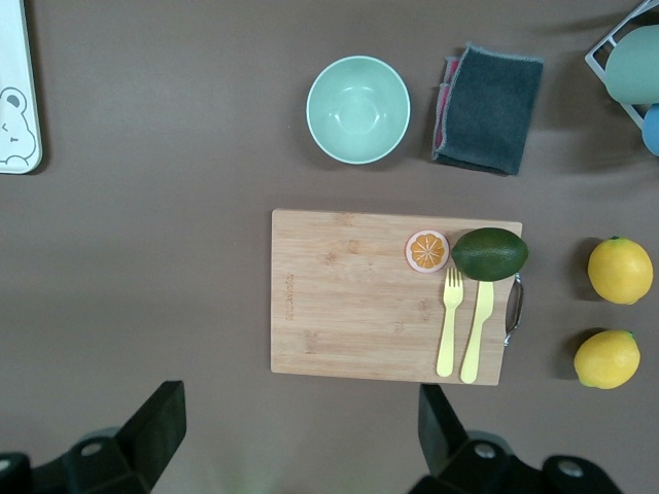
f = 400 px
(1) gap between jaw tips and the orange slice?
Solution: 0.390 m.
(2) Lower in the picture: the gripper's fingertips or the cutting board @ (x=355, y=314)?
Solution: The gripper's fingertips.
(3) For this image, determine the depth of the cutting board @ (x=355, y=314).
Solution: 0.554 m.
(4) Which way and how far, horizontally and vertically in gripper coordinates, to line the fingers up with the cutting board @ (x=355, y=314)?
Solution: Right by 0.047 m, then down by 0.076 m.
